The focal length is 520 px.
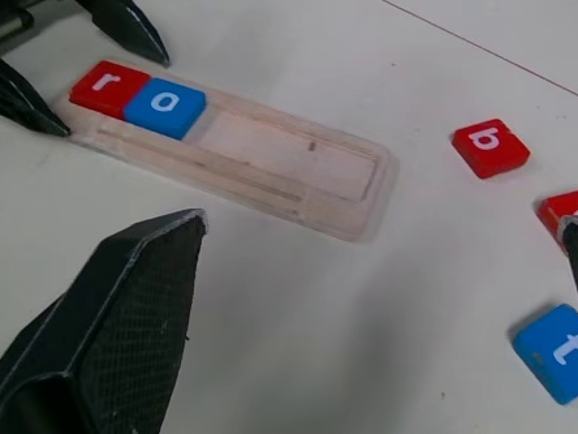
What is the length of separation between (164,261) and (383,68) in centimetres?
27.6

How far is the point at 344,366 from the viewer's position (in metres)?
0.206

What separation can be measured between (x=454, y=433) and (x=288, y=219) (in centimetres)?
11.9

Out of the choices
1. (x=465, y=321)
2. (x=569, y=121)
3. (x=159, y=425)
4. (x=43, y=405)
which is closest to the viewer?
(x=43, y=405)

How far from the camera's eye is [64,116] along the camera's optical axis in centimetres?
26.9

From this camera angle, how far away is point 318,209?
0.836ft

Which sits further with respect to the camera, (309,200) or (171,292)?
(309,200)

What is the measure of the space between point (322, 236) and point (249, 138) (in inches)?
2.87

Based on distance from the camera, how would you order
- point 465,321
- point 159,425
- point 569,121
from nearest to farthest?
point 159,425, point 465,321, point 569,121

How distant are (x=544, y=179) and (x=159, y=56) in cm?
23.0

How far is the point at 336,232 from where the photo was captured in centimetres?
24.7

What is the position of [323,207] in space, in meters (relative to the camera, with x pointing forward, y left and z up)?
(0.256, -0.018, 0.005)

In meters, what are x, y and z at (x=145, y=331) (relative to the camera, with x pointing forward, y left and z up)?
(0.074, 0.020, -0.016)

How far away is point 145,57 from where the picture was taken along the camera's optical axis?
0.301 meters

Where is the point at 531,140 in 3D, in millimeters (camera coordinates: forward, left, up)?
(293, -145, 46)

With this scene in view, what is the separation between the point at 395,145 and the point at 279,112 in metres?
0.069

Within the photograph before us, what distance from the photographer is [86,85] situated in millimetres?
271

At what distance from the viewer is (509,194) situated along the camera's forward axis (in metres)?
0.267

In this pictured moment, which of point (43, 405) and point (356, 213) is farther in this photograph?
point (356, 213)

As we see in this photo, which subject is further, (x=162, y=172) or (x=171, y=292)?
(x=162, y=172)

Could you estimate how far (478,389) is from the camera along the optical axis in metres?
0.203

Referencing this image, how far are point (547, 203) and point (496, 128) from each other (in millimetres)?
57

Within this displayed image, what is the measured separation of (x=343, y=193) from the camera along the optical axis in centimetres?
26.2
